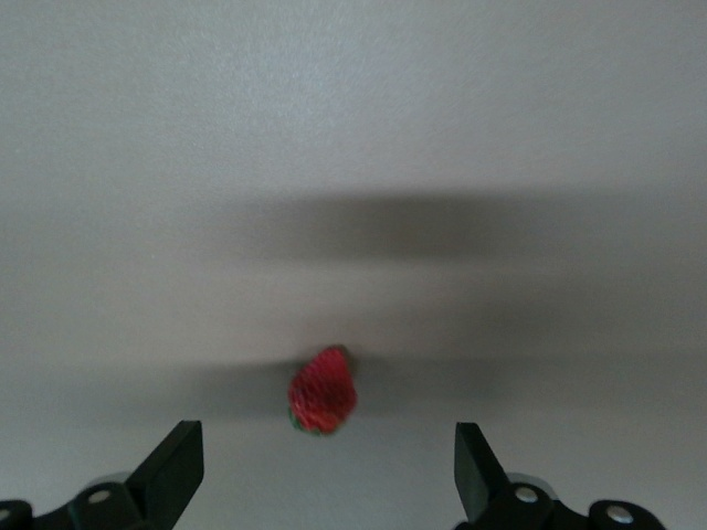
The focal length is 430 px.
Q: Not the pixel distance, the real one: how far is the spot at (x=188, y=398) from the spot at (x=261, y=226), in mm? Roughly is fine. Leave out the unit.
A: 98
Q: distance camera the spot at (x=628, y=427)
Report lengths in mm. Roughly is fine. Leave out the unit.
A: 212
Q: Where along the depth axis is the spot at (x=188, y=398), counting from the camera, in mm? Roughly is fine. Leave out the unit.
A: 215
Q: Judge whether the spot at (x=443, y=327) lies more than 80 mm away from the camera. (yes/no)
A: Yes
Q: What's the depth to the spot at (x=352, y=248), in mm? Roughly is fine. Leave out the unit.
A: 191
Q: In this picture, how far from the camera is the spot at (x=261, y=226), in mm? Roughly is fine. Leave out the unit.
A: 189
